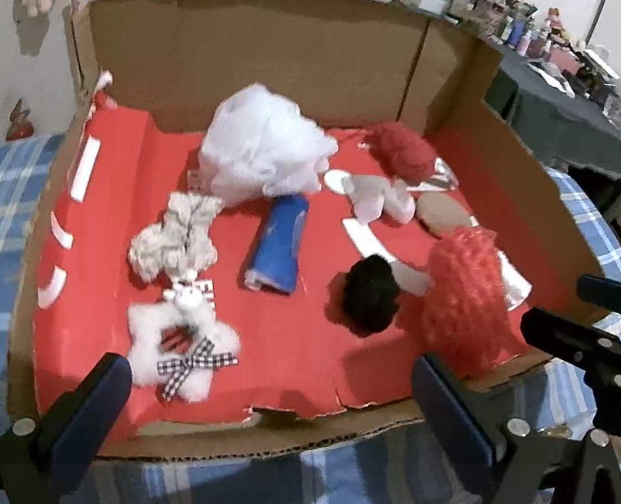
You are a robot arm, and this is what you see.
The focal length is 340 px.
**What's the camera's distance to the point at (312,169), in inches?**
8.6 in

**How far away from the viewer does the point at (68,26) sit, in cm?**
72.7 cm

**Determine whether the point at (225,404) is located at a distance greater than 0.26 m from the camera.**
No

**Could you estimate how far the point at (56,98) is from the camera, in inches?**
36.0 in

